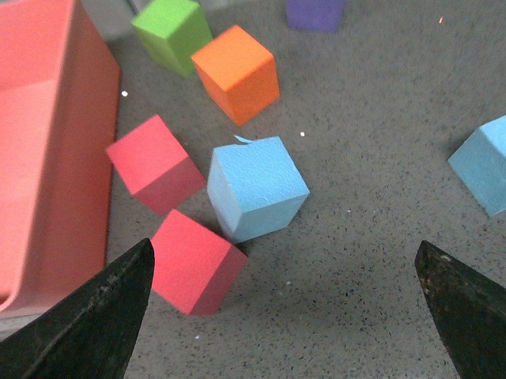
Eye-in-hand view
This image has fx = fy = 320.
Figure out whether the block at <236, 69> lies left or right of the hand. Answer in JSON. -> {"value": "left"}
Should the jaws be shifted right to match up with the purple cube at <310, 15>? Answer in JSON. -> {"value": true}
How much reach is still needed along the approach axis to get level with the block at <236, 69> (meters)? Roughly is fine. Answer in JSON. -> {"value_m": 0.24}
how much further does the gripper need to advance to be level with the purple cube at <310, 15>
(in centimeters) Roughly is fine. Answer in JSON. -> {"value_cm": 34}
